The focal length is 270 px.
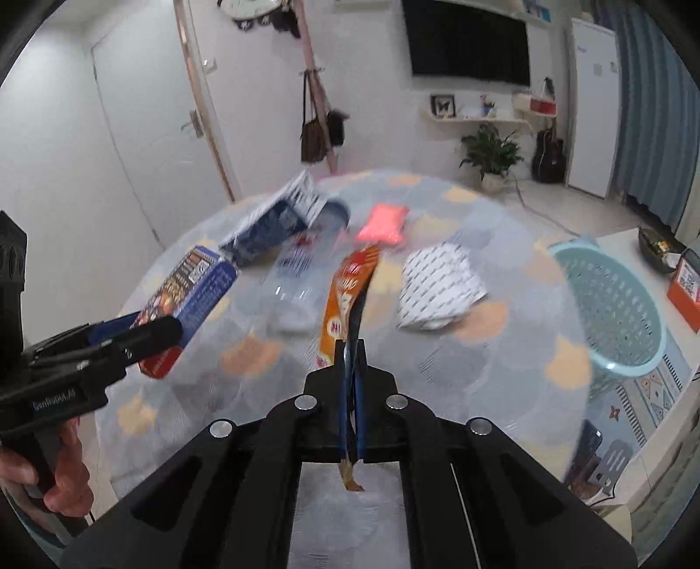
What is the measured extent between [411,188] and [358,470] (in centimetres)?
34.9

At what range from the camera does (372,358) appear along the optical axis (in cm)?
19.2

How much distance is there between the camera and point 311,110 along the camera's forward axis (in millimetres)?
1289

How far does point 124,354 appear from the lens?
94mm

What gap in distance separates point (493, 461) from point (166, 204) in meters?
2.163

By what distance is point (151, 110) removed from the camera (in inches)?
43.54

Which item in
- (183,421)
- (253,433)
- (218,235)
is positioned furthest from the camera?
(218,235)

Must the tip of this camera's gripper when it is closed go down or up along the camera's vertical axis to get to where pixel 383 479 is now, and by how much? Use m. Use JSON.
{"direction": "down", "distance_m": 0.080}

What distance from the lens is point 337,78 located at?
4.312 feet

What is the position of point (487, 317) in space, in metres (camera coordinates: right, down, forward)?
(0.111, 0.027, 0.198)

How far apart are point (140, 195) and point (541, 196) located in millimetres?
3143

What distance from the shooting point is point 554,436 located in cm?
11.8

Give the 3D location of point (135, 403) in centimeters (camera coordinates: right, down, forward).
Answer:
(-21.4, 11.8, 18.5)

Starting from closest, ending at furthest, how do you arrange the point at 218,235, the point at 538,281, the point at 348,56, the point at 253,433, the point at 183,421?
the point at 253,433
the point at 183,421
the point at 538,281
the point at 218,235
the point at 348,56

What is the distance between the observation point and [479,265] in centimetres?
24.0

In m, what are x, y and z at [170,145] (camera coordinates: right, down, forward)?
(-1.185, -0.922, 1.313)

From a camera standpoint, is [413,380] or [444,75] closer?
[413,380]

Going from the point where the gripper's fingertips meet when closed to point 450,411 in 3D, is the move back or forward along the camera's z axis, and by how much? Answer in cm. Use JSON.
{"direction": "forward", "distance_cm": 2.3}

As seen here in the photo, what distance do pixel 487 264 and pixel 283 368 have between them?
209 mm

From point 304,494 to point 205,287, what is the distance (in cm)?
14.1

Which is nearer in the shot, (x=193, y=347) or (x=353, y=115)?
(x=193, y=347)

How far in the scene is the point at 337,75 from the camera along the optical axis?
1.299 meters

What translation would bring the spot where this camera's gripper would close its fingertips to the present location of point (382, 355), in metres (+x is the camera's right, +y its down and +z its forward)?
(0.023, 0.015, 0.064)

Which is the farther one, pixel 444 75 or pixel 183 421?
pixel 444 75

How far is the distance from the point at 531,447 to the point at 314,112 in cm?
163.3

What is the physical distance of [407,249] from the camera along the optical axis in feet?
0.901

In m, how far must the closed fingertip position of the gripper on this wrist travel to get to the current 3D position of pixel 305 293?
0.082
